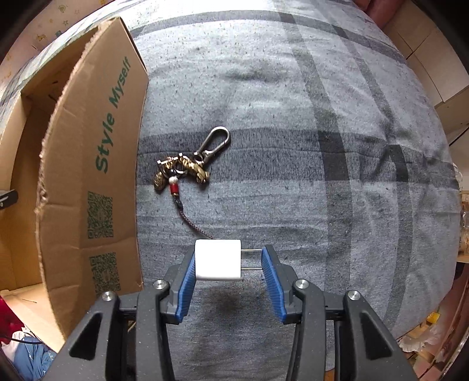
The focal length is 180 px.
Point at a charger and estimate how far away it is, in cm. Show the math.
Position in the image: (218, 259)
Edges: (218, 239), (218, 281)
Size in pixels = 281 − 239 = 42 px
True size ≈ 2.6 cm
Distance from the camera = focal length × true size ÷ size in pixels = 180 × 2.6 ÷ 42 = 11.1 cm
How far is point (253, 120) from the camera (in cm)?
16.6
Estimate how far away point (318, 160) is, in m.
0.16
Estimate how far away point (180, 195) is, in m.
0.16
